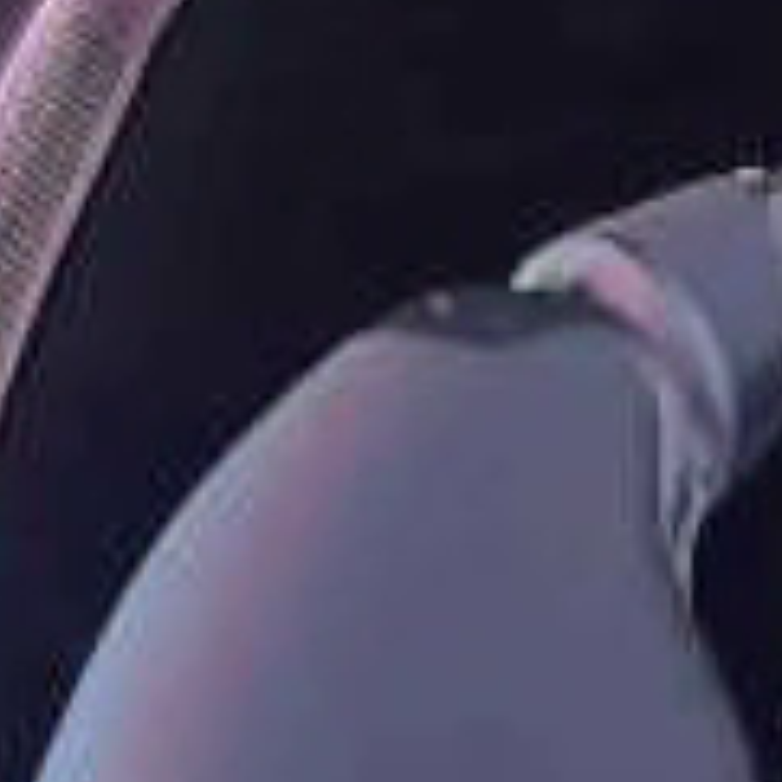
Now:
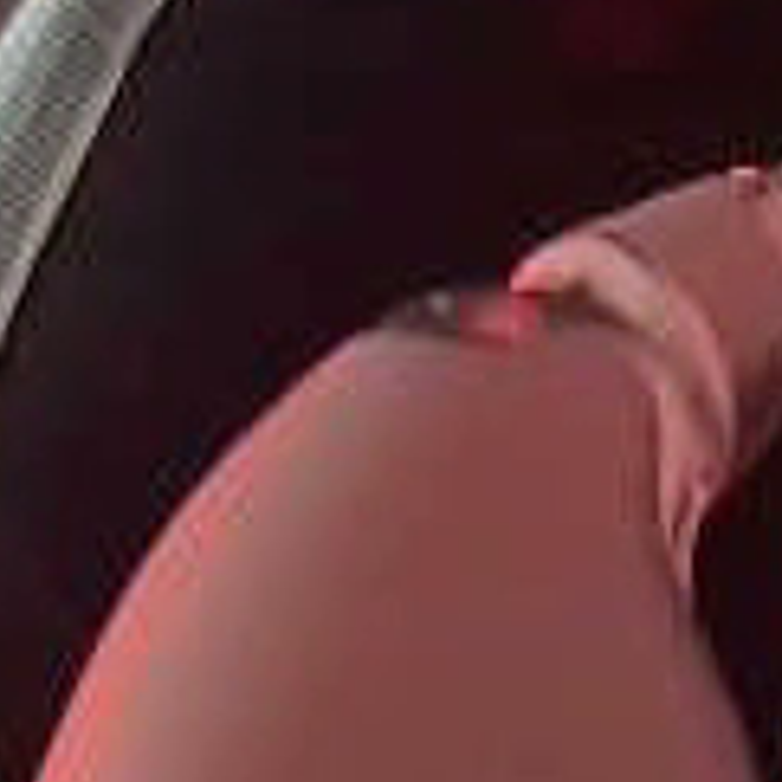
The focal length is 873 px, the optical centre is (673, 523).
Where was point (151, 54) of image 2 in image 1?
[165, 58]
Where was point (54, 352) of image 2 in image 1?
[73, 357]
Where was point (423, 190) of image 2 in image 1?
[438, 178]
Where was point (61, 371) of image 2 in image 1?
[79, 376]
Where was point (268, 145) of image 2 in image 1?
[281, 141]
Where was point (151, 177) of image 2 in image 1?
[166, 179]
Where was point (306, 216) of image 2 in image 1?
[322, 209]
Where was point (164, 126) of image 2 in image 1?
[178, 127]
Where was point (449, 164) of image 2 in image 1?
[463, 151]
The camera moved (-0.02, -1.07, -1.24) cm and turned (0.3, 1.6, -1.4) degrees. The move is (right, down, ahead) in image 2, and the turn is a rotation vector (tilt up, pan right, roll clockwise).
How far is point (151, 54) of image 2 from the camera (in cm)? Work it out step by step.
In image 1: (165, 58)
Lens distortion: too large to triangulate
Depth ≈ 134.8 cm
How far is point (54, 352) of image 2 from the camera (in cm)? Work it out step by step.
In image 1: (73, 357)
Lens distortion: too large to triangulate
Depth ≈ 115.0 cm
